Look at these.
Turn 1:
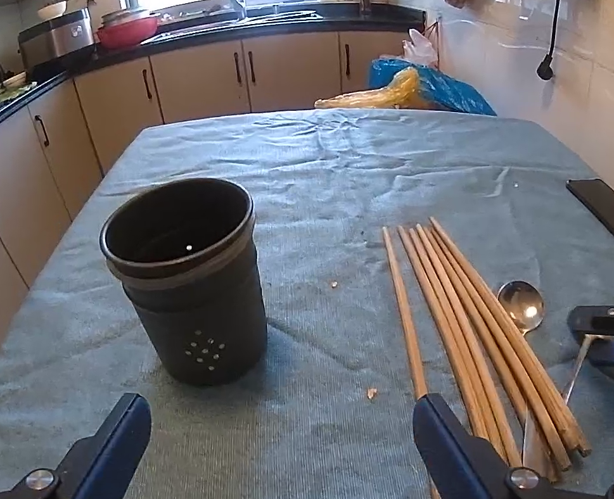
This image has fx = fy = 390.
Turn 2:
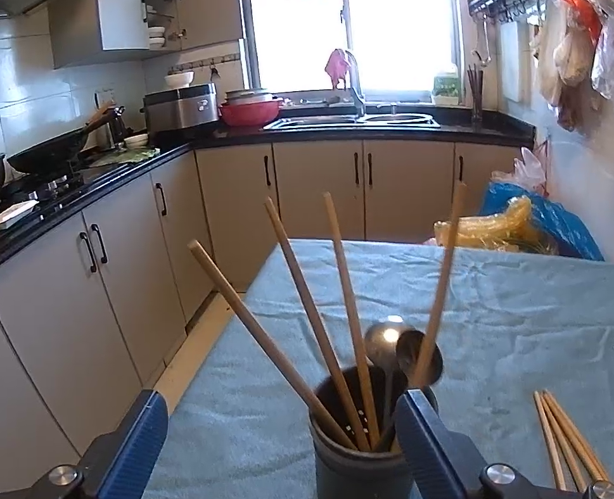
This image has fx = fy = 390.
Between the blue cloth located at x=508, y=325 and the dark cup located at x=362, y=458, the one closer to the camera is the dark cup.
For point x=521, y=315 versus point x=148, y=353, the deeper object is point x=148, y=353.
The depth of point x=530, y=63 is 1276 millimeters.
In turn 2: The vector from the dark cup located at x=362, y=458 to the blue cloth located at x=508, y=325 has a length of 343 millimeters.
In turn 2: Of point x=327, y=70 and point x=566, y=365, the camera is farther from point x=327, y=70.
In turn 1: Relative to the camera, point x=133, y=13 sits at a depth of 1456 millimeters.
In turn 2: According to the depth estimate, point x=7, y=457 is 630 millimeters from the camera.
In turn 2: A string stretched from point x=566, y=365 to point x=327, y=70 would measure 1649 millimeters.
